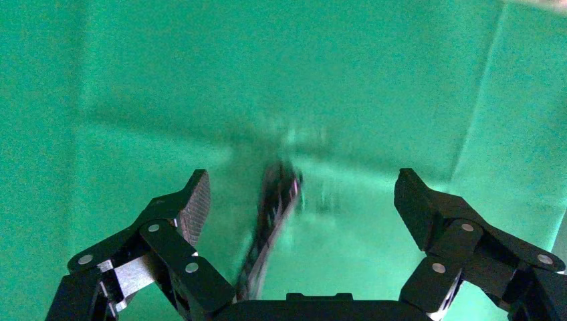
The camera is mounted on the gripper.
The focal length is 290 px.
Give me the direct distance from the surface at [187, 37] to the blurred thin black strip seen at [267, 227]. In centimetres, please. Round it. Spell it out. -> Seventeen centimetres.
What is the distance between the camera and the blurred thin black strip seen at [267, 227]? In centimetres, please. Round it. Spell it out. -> Twenty-six centimetres.
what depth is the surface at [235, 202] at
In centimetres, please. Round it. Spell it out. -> Twenty-five centimetres.
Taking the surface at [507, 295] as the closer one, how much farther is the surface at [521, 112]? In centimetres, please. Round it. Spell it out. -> Nineteen centimetres.
